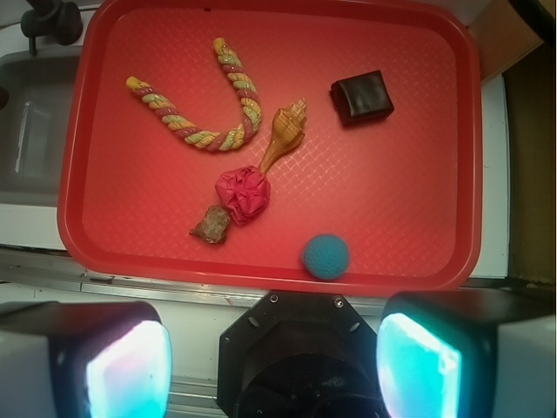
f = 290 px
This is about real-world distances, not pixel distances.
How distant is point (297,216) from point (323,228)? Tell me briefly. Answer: approx 2.8 cm
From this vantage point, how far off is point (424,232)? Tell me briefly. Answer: Somewhere near 27.9 cm.
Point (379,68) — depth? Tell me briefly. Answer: Roughly 28.7 cm from the viewpoint.
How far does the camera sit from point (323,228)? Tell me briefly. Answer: Somewhere near 28.0 cm.
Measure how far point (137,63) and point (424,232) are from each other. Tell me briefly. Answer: That's roughly 34.3 cm.
